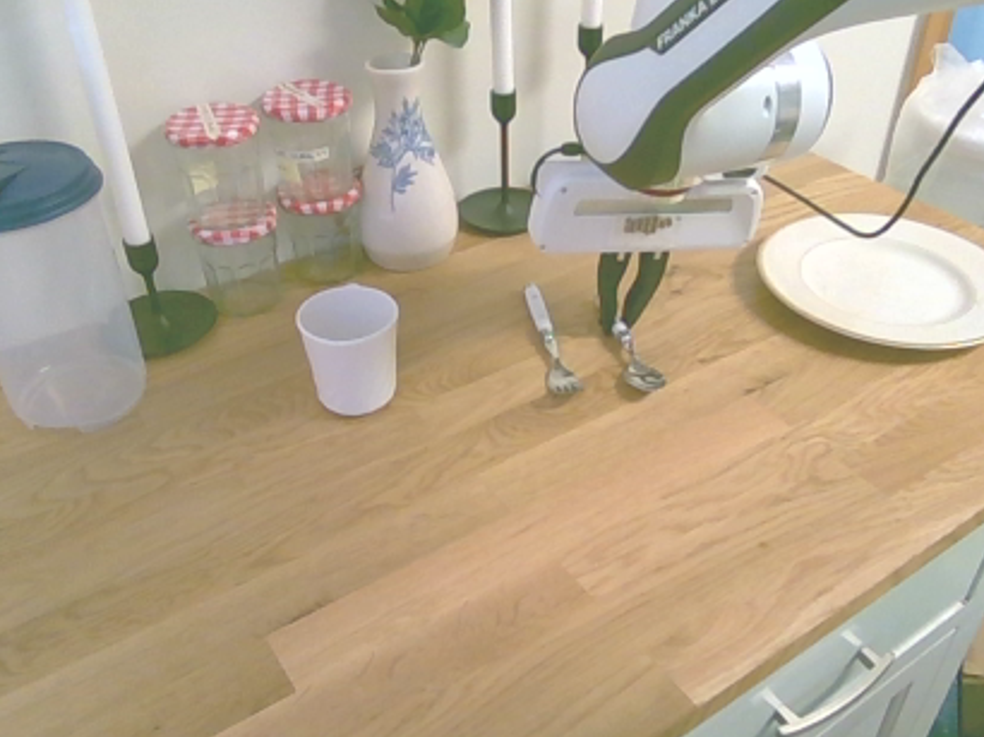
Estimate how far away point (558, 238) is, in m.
0.79
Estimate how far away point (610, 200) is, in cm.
77.9
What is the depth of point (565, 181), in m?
0.76
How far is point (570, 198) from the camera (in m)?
0.77
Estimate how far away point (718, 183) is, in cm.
77.2
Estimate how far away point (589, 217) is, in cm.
78.4
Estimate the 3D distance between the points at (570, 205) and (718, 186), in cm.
12.3
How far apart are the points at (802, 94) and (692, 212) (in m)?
0.19
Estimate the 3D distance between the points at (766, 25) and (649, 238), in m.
0.32
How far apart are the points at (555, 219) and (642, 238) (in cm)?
8.2
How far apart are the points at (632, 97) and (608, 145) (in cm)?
3.6
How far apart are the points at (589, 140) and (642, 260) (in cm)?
24.1
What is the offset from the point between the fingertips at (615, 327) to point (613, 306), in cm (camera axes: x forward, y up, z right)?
-3.2, 1.8, -0.7
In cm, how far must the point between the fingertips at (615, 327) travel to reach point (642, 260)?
7.9
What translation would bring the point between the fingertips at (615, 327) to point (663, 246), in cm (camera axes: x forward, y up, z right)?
-7.7, 6.8, 3.1
